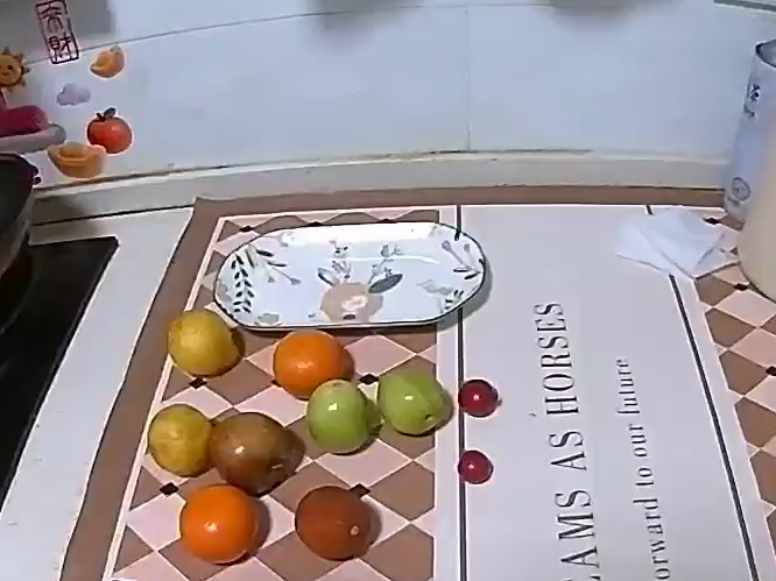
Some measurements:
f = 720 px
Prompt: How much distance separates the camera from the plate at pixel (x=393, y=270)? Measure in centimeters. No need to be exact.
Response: 75 cm

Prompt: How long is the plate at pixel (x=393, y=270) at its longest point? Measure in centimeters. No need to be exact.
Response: 28 cm

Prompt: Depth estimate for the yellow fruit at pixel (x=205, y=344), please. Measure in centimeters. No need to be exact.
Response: 64 cm

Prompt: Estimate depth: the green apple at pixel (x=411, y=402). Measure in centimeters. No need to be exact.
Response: 60 cm

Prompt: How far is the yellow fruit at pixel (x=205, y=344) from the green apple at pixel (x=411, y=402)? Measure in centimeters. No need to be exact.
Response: 21 cm

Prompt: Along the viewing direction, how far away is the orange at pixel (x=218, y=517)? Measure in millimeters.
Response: 516 mm

